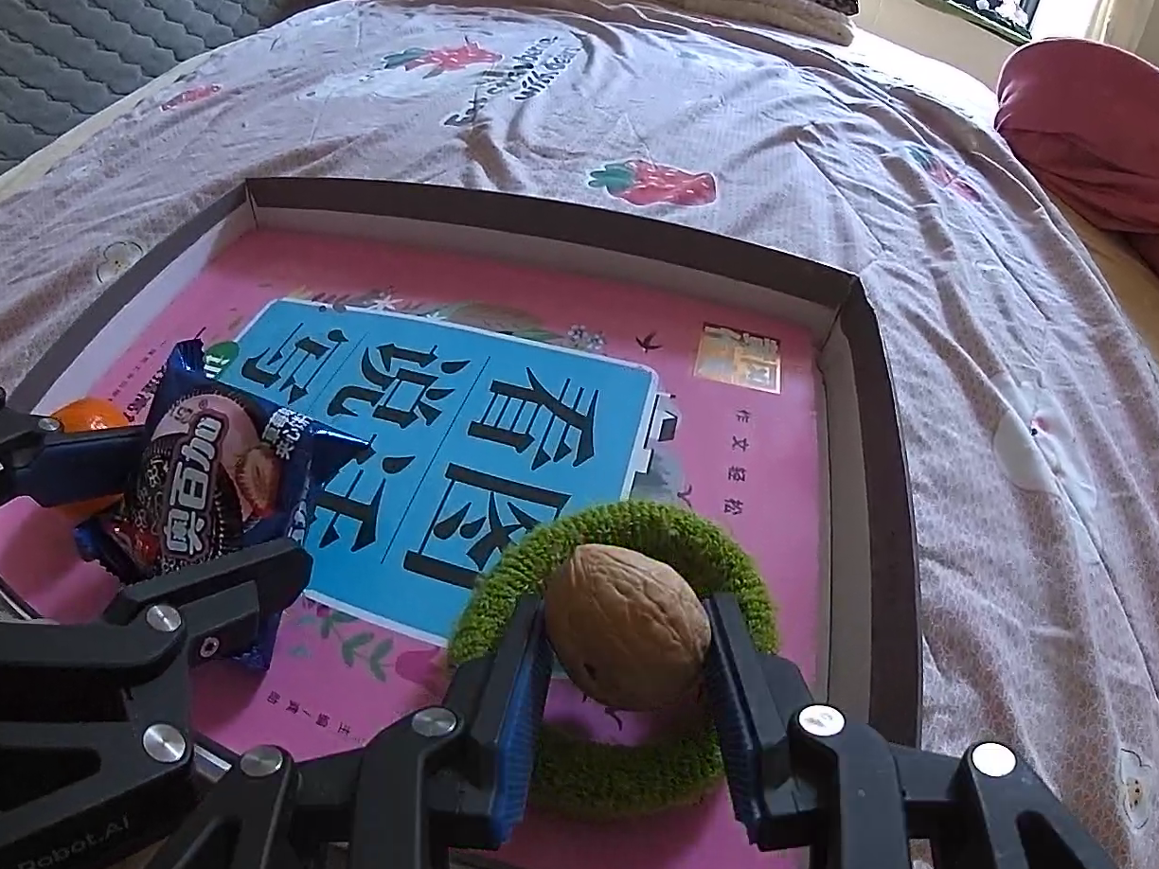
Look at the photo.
### In the real world, how wide is the walnut? Answer in centimeters.
3.1 centimetres

### Could you figure out which of the tray and the walnut is farther away?
The tray

